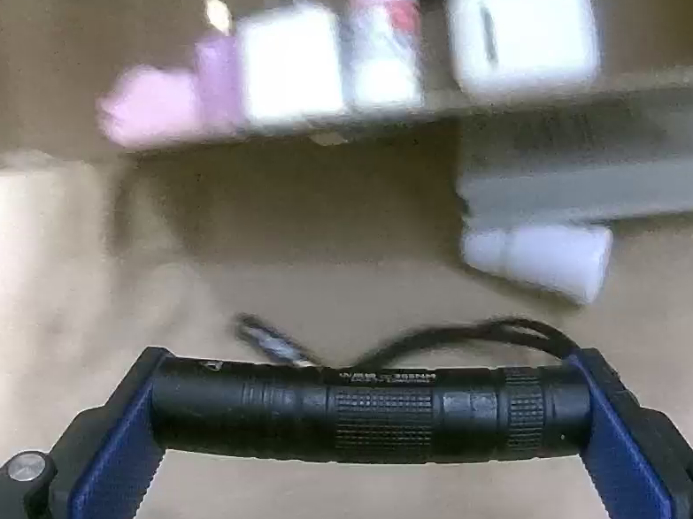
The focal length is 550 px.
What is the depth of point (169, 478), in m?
0.216
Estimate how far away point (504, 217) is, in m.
0.179
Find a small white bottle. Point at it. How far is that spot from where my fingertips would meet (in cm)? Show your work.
Where the fingertips would meet: at (379, 361), depth ≈ 12.9 cm
Small white bottle: at (533, 256), depth ≈ 17.8 cm
Ahead = object depth - fingertip depth = 17.8 - 12.9 = 4.9 cm
Right of the fingertips ≈ 5.2 cm
Down from the fingertips ≈ -2.1 cm
Distance = √(ahead² + right² + down²) = √(4.9² + 5.2² + (-2.1)²) = 7.4 cm
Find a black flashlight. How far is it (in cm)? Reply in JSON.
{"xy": [370, 412], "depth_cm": 9.7}
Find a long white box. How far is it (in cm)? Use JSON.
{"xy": [635, 163], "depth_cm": 16.2}
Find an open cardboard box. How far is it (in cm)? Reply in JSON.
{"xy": [51, 76], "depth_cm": 21.8}
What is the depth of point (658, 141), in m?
0.162
